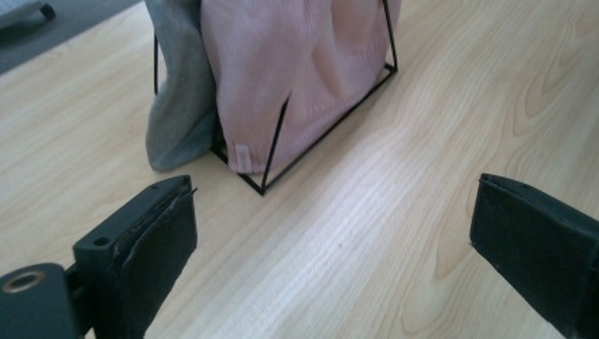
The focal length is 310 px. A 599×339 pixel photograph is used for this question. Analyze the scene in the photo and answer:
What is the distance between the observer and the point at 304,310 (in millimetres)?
203

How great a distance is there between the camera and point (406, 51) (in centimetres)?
33.1

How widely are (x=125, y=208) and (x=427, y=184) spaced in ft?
0.74

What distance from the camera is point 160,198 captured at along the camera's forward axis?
0.256 ft

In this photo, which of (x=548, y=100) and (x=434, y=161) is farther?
(x=548, y=100)

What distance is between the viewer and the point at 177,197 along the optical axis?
0.270ft

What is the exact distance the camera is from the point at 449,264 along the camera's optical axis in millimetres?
213

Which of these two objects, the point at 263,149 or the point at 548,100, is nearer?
the point at 263,149

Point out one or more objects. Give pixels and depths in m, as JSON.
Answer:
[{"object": "small label", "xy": [242, 153], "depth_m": 0.230}]

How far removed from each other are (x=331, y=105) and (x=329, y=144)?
0.116 feet

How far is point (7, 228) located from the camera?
24.3 centimetres

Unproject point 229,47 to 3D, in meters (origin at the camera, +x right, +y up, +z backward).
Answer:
(-0.039, 0.067, -0.168)

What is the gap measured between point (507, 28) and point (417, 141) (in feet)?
0.67

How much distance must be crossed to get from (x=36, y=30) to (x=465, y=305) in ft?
6.20

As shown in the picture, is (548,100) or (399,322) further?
(548,100)

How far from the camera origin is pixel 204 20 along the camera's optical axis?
0.581 feet

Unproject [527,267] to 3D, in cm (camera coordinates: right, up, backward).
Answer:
(5.5, -2.4, -7.4)

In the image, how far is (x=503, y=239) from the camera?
8.0 cm
